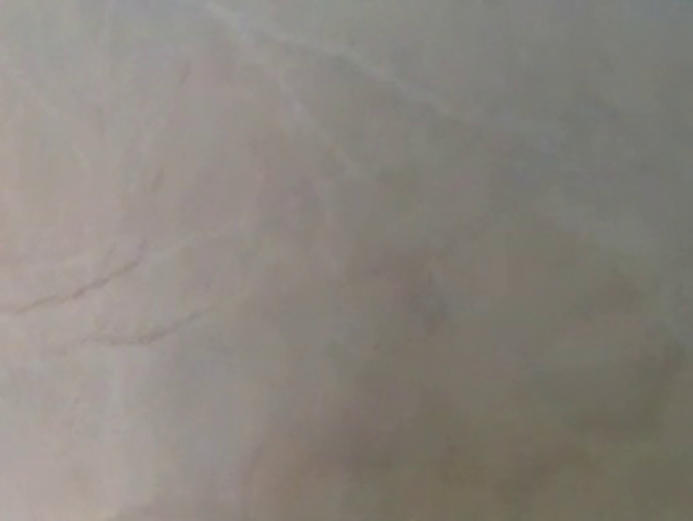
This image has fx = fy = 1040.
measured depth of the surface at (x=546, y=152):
7.4 centimeters
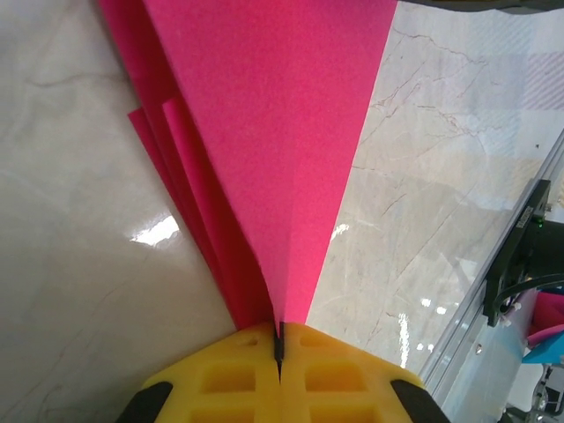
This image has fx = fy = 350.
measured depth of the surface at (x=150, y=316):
6.7 centimeters
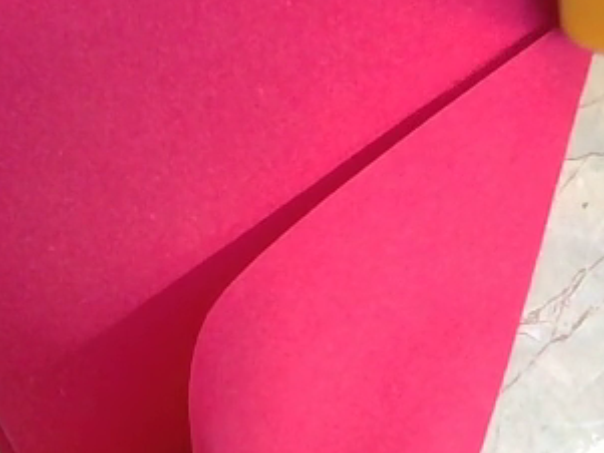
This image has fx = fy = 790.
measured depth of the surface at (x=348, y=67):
9.5 centimeters
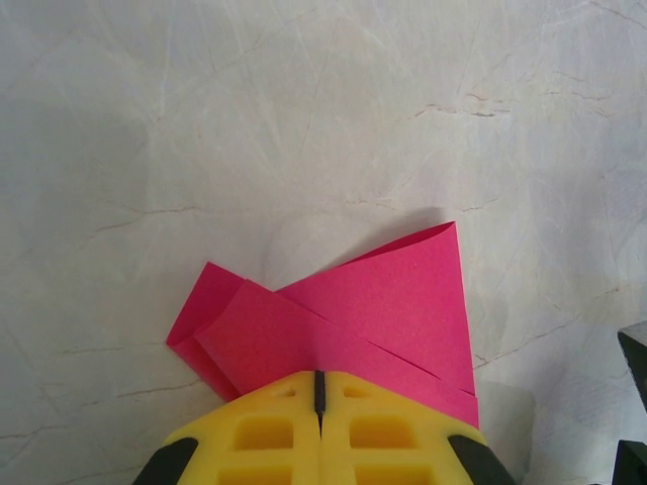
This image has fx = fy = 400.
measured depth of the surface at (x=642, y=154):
17.5 centimeters
